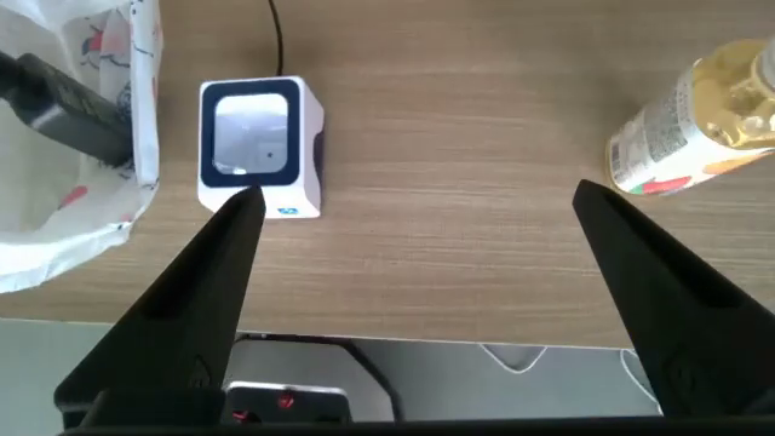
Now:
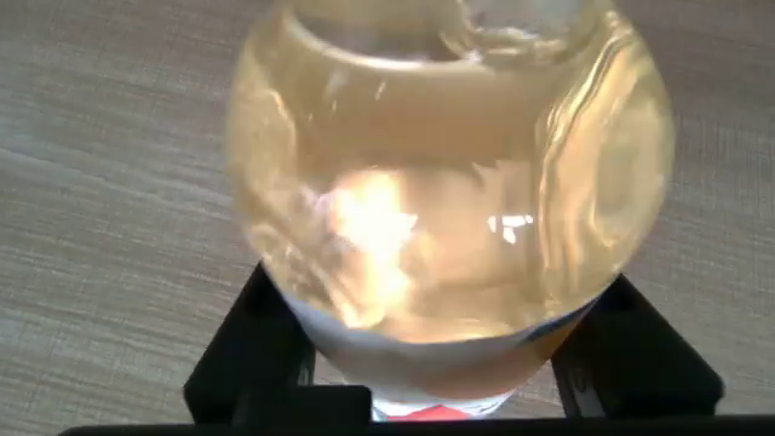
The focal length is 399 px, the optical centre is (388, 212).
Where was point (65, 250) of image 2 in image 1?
[419, 170]
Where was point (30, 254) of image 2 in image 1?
[404, 175]
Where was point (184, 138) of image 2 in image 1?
[453, 106]
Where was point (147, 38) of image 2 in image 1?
[414, 61]
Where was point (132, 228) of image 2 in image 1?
[445, 153]
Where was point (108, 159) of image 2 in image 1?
[420, 124]
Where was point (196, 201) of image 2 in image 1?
[471, 134]
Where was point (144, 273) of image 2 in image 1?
[459, 172]
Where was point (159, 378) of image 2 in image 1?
[484, 215]
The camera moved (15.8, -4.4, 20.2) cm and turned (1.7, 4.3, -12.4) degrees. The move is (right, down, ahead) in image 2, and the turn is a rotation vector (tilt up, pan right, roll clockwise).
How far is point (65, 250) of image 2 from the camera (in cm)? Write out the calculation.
Match in image 1: (419, 170)
Lens distortion: small
With the camera's turn undone = (419, 170) rotated by (-1.7, -4.3, 12.4) degrees = (396, 186)
Disparity in x = 396 - 65 = 331 px
Pixels from centre = 396 - 388 = 8 px
Depth = (focal length * move right - pixels from centre * move ahead) / disparity = (399 * 15.8 - 8 * 20.2) / 331 = (6304.2 - 161.6) / 331 = 6142.6 / 331 = 18.6 cm
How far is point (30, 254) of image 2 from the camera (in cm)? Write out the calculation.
Match in image 1: (404, 175)
Lens distortion: small
With the camera's turn undone = (404, 175) rotated by (-1.7, -4.3, 12.4) degrees = (381, 188)
Disparity in x = 381 - 30 = 351 px
Pixels from centre = 381 - 388 = -7 px
Depth = (focal length * move right - pixels from centre * move ahead) / disparity = (399 * 15.8 - (-7) * 20.2) / 351 = (6304.2 - (-141.4)) / 351 = 6445.6 / 351 = 18.4 cm
